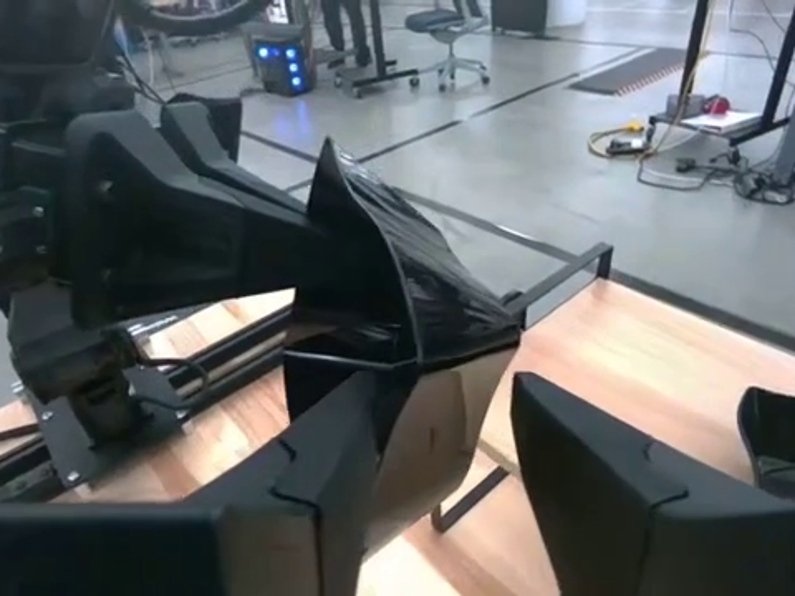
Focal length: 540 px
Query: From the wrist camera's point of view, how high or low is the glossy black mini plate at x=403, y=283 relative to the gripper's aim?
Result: up 1.8 cm
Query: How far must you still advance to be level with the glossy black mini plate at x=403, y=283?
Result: 1.5 cm
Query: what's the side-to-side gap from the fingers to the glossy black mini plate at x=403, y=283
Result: left 0.9 cm
